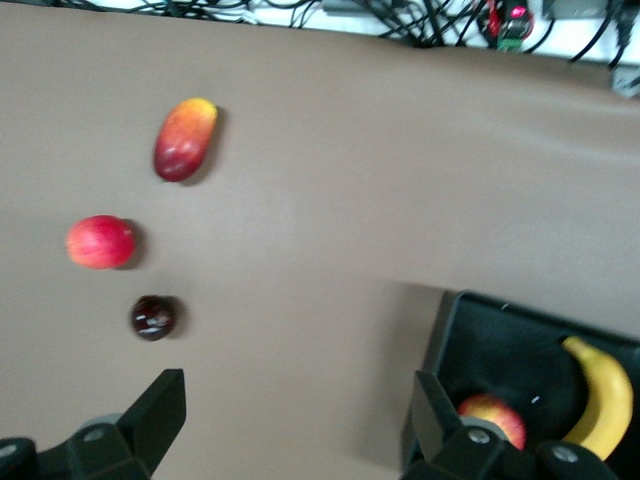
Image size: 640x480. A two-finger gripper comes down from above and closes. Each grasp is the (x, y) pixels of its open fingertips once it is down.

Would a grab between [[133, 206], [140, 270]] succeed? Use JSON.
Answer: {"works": false, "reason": "misses"}

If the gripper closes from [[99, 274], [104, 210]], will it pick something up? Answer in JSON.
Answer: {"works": true}

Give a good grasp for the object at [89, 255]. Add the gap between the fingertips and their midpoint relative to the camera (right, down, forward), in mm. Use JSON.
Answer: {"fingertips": [[103, 210], [103, 275]], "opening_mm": 90, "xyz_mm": [-303, -2, 531]}

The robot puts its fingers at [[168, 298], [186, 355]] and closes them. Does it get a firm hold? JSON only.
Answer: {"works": false, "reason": "slips"}

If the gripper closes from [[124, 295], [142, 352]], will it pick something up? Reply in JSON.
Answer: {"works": false, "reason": "slips"}

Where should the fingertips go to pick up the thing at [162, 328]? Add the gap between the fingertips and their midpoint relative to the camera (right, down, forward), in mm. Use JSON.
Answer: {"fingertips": [[148, 287], [167, 344]], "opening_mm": 83, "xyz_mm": [-230, 99, 538]}

